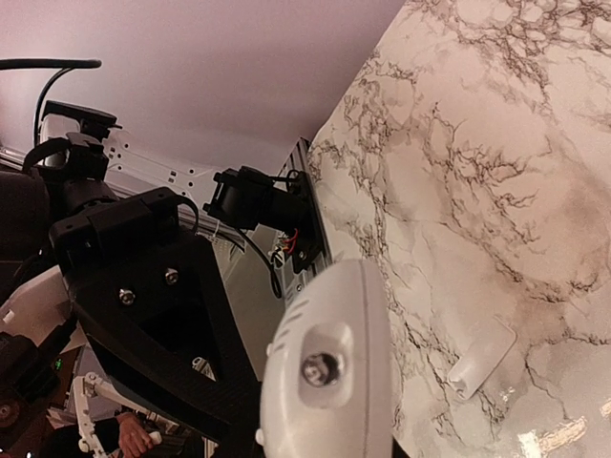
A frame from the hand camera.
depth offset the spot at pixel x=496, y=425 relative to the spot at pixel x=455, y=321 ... -65 mm
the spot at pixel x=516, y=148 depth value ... 213 mm
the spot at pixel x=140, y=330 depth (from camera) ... 104 mm
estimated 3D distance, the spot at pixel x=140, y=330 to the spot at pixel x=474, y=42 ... 381 mm
